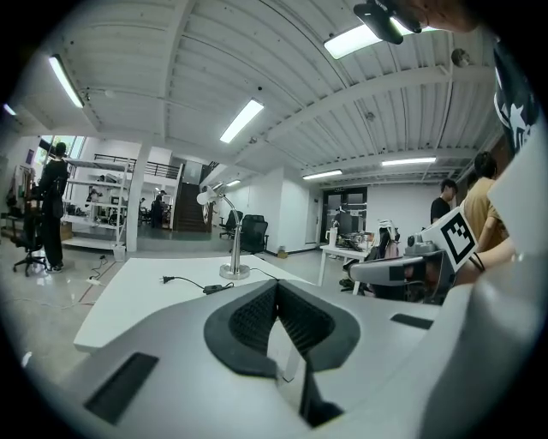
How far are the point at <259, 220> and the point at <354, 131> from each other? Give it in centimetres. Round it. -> 291 centimetres
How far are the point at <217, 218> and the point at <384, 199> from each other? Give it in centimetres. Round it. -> 651 centimetres
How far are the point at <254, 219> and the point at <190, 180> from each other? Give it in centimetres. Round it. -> 385 centimetres
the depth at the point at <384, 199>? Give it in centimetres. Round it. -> 356 centimetres
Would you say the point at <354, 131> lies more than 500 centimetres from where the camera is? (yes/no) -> no
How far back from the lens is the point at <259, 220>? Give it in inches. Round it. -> 128 inches
